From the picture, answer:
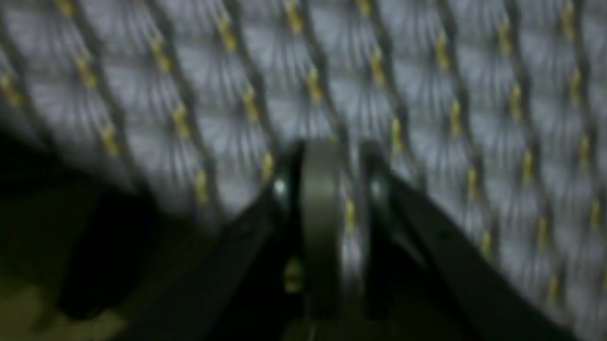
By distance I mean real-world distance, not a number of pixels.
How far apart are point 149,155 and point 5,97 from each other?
5.4cm

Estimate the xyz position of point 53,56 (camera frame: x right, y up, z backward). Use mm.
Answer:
(-89, 41, -168)

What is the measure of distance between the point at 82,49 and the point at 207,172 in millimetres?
62

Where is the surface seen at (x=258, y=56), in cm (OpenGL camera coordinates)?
(-1.6, 4.2, -16.7)

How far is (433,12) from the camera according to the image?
16.6 cm

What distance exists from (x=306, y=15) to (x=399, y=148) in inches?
2.43

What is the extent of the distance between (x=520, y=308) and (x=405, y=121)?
11.7 cm

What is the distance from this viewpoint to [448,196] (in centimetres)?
17.1

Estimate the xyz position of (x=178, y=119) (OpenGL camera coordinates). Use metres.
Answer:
(-0.046, 0.018, -0.168)

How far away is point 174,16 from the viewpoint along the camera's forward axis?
0.167 m

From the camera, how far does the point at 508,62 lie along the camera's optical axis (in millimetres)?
168

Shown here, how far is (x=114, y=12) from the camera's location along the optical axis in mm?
167

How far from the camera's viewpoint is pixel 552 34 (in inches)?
6.58

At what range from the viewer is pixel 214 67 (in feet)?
0.550

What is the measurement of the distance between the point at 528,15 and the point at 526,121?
0.041 meters

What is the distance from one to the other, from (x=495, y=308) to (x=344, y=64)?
12.4 centimetres

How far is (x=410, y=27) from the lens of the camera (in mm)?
167

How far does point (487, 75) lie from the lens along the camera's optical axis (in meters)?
0.168
